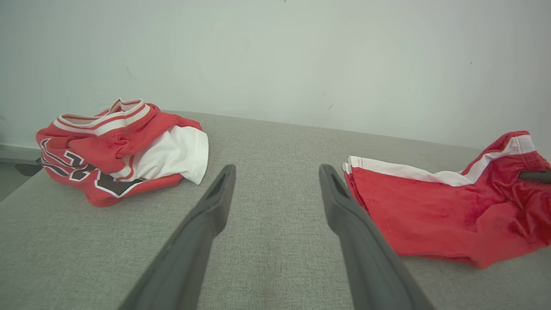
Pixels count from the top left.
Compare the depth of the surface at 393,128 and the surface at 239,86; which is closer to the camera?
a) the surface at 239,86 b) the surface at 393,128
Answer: a) the surface at 239,86
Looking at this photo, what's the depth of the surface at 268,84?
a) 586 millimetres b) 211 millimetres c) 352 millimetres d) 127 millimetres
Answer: a) 586 millimetres
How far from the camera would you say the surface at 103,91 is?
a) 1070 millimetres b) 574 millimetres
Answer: b) 574 millimetres
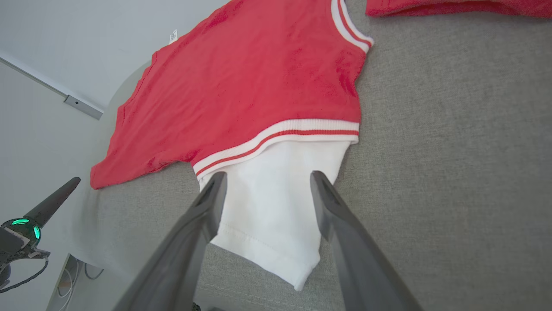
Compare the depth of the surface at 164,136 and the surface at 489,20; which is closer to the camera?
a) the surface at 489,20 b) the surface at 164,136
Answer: a) the surface at 489,20
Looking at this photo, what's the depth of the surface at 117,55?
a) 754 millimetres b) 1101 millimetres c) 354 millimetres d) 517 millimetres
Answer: a) 754 millimetres
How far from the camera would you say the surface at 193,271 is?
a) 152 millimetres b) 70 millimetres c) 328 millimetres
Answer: b) 70 millimetres
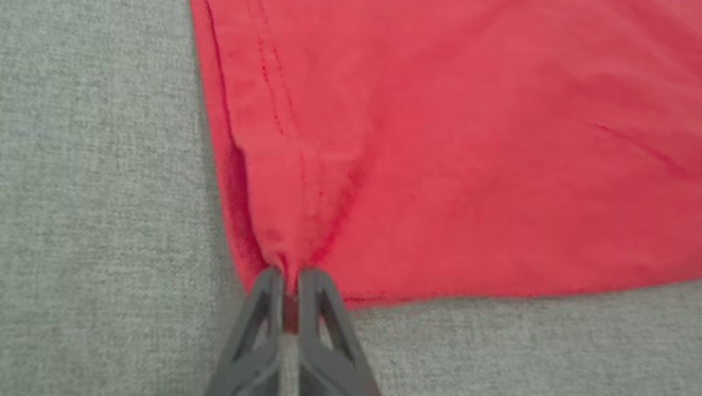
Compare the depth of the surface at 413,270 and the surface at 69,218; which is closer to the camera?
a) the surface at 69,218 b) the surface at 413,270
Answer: a) the surface at 69,218
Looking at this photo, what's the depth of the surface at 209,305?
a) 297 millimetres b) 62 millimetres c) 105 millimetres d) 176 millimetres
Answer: c) 105 millimetres
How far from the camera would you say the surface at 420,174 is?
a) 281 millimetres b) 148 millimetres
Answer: b) 148 millimetres
